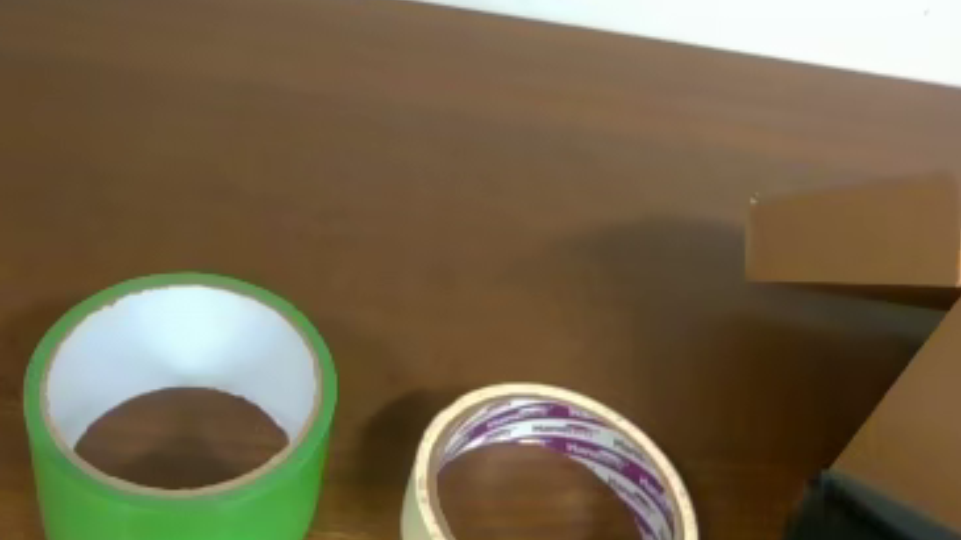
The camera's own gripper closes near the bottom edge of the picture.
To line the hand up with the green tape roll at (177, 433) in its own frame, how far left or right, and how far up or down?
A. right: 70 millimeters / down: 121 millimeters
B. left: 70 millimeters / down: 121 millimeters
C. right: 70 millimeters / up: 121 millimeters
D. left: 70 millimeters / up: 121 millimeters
B. left: 70 millimeters / down: 121 millimeters
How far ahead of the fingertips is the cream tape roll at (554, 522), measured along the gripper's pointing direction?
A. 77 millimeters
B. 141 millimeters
B. 141 millimeters
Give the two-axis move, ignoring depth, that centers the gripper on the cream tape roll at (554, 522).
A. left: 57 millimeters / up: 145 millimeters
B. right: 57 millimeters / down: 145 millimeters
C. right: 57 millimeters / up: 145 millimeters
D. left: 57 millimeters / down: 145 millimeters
B. right: 57 millimeters / down: 145 millimeters
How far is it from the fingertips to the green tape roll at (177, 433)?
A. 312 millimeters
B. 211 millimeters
B. 211 millimeters
